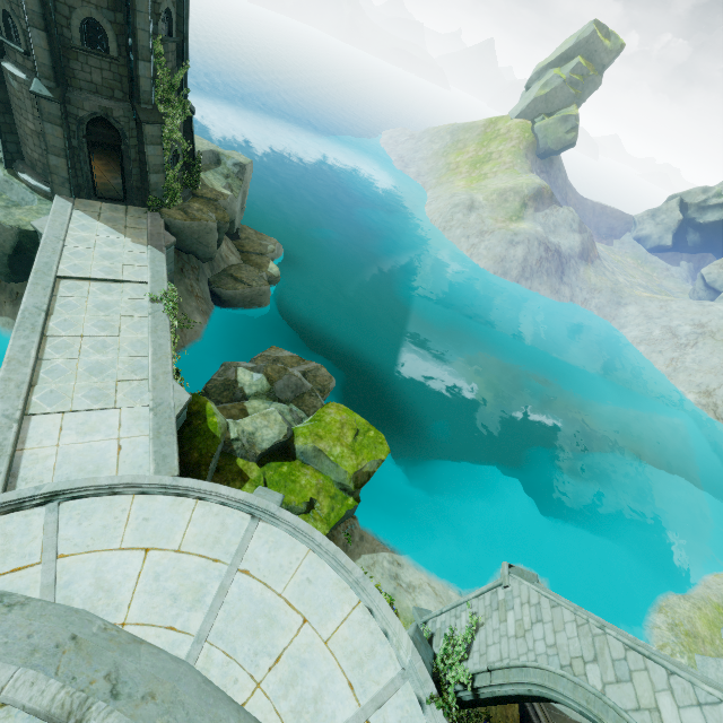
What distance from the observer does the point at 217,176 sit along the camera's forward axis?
2414cm

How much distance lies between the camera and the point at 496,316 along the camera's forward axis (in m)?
39.0

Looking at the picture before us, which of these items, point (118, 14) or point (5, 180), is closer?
point (118, 14)

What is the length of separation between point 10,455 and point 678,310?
5599 cm

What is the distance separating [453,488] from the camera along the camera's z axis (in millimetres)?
21078

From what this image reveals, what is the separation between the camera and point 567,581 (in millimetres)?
17500

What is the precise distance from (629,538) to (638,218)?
59.4m

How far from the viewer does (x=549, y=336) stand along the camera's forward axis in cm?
3906

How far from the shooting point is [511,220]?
44188 millimetres

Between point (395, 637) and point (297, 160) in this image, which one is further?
point (297, 160)

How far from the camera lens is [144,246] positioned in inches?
618

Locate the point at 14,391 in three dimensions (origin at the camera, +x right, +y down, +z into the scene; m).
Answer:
(-9.25, 0.80, 9.62)

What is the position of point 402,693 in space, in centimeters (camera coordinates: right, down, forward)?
(92, 742, 809)

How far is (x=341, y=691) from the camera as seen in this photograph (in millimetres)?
7750

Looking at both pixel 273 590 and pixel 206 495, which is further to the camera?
pixel 206 495

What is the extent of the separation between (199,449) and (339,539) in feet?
19.9

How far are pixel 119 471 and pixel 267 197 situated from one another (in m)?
51.1

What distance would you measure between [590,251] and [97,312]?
54273 mm

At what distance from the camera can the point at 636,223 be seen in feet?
197

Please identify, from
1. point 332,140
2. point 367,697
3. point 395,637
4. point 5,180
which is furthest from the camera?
point 332,140

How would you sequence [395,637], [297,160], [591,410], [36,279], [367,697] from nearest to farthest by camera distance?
[367,697], [395,637], [36,279], [591,410], [297,160]

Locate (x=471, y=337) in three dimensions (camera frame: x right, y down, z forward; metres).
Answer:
(11.79, -2.60, 38.69)

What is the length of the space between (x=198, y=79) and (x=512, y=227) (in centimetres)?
7345
